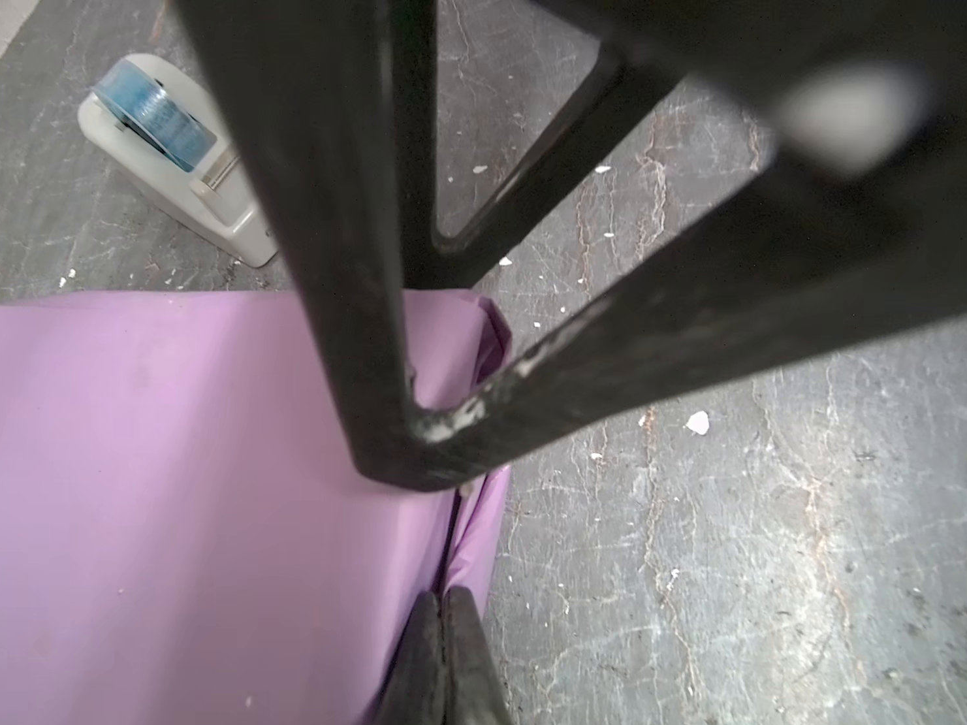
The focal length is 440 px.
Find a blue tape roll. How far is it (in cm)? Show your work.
Pixel: (130, 93)
Endpoints: (138, 134), (169, 97)
Apparent span = sqrt((169 - 138)^2 + (134 - 97)^2) = 48 px
True span ≈ 2.1 cm
Depth = focal length * true span / apparent span = 440 * 2.1 / 48 = 19.2 cm
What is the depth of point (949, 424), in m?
0.14
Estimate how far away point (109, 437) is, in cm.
11.5
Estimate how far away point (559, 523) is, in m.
0.16
